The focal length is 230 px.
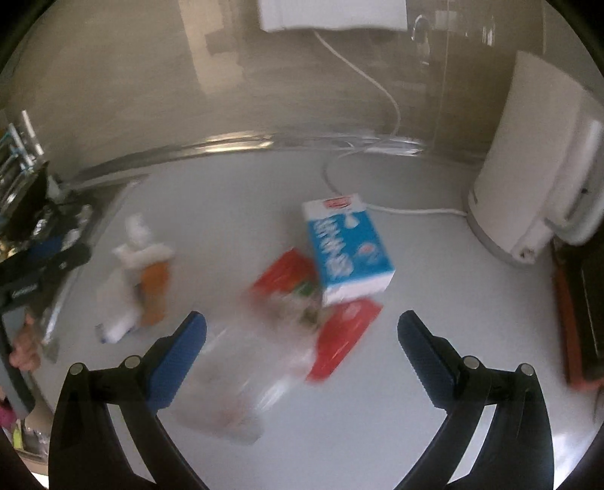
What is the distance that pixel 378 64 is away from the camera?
25.3 centimetres

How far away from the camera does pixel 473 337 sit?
0.172m

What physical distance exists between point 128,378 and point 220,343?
0.155 meters

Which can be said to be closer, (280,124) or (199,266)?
(199,266)

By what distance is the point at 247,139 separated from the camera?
40.3cm

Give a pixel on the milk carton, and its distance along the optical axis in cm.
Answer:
[345, 248], 20.0 cm

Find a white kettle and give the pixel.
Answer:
(528, 169)

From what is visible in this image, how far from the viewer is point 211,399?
6.51 inches

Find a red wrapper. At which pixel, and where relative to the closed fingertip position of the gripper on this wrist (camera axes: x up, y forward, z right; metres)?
(341, 339), offset (-0.042, 0.061, 0.034)

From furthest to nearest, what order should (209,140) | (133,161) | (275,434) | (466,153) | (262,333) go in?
(133,161)
(209,140)
(466,153)
(262,333)
(275,434)

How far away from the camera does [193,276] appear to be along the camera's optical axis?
0.249 meters

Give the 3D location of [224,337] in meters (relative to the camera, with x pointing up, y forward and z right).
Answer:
(-0.085, 0.203, -0.074)

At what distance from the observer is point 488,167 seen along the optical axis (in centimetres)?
21.0

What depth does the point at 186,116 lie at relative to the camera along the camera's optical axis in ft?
1.223

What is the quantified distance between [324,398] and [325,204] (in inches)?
7.23

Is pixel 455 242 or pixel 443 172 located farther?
pixel 443 172

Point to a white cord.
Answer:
(384, 91)

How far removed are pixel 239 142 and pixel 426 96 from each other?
1.144 feet

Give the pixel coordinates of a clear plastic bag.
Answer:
(233, 381)

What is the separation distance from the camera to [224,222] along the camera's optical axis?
296 millimetres

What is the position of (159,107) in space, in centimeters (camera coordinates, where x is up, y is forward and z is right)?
(29.5, 35.3, -29.7)

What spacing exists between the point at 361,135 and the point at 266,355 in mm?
365
